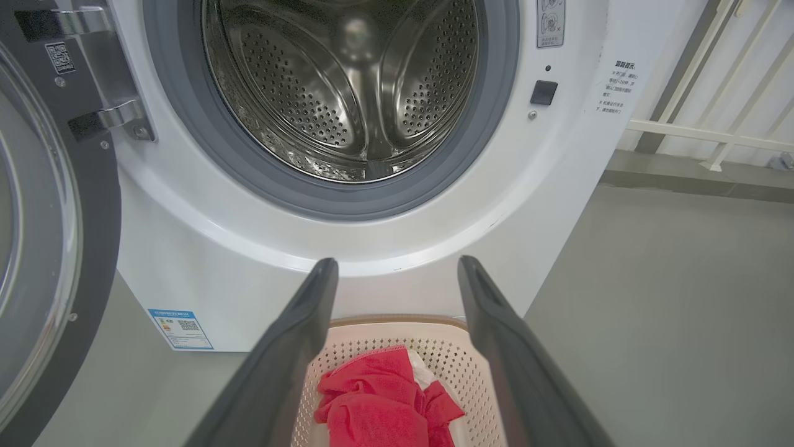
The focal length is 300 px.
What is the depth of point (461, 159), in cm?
33.1
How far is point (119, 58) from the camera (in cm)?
24.5
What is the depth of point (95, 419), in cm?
41.2
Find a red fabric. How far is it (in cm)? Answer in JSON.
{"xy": [376, 408], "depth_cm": 32.2}
